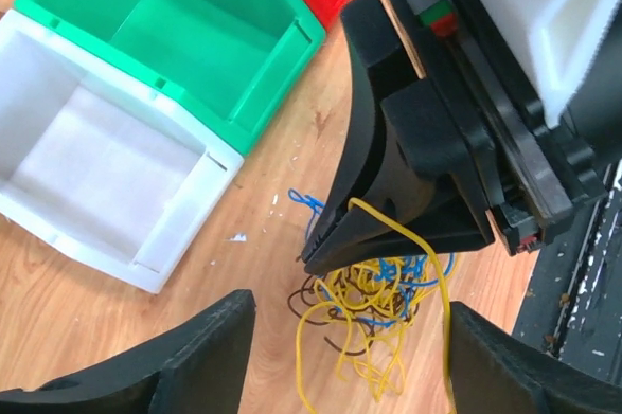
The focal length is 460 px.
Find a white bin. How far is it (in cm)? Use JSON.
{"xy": [47, 132], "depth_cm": 37.9}
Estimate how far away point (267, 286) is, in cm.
36.0
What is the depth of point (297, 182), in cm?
37.3
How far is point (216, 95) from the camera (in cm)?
38.3
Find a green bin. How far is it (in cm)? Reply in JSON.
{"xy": [218, 46], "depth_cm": 39.2}
